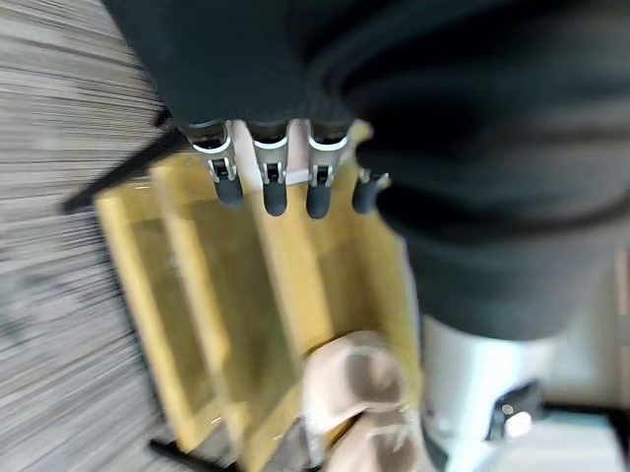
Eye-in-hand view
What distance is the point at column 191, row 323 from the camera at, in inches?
26.0

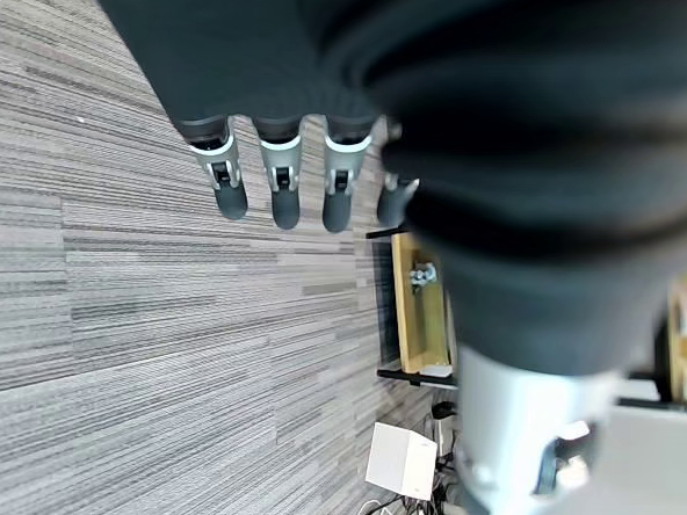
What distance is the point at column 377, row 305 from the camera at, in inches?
55.1

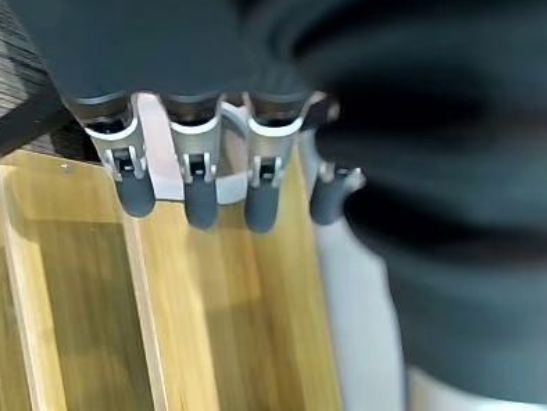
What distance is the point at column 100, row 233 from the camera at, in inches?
21.5

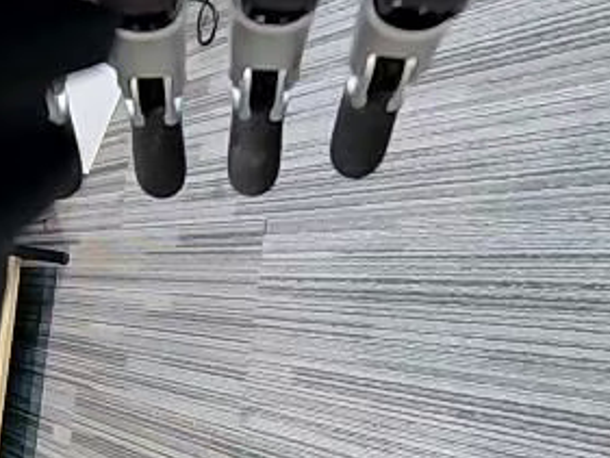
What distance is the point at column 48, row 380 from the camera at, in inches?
49.8

